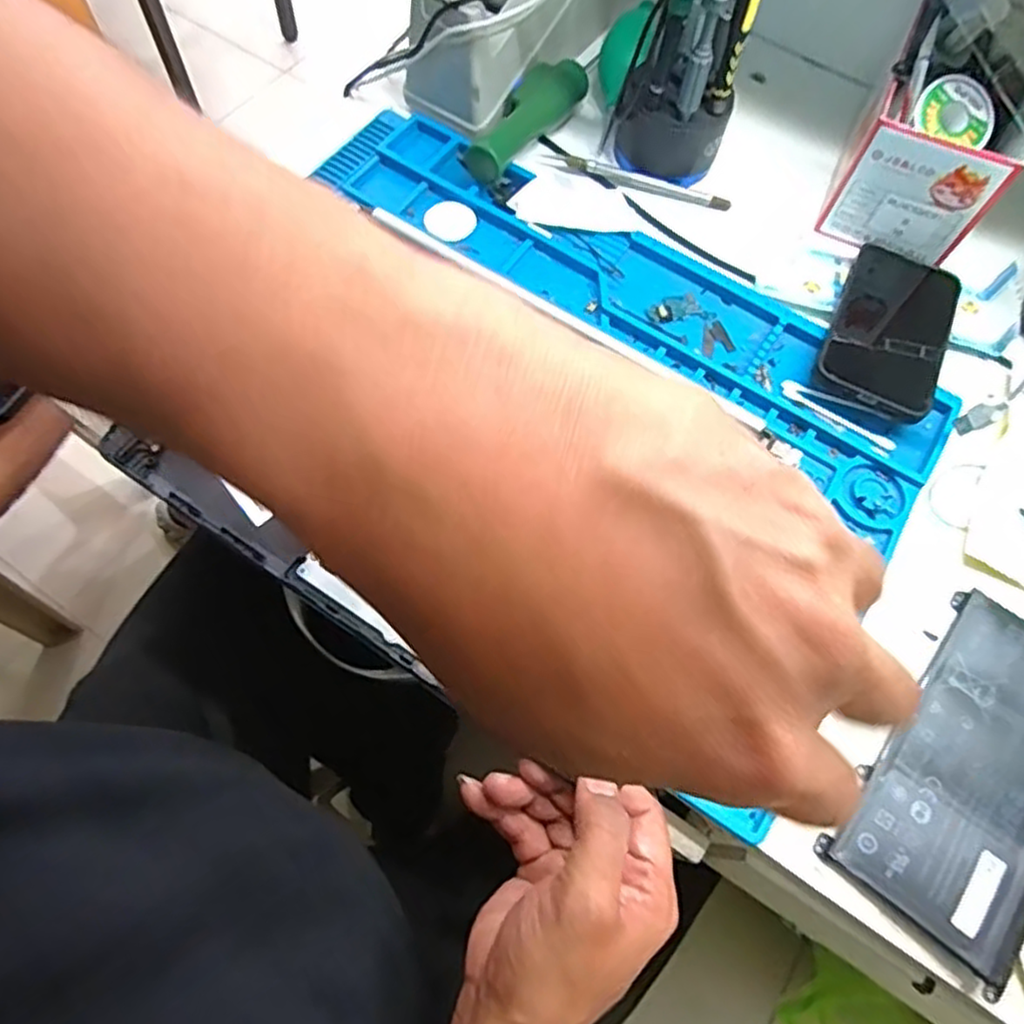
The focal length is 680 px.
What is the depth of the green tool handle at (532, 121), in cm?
52.4
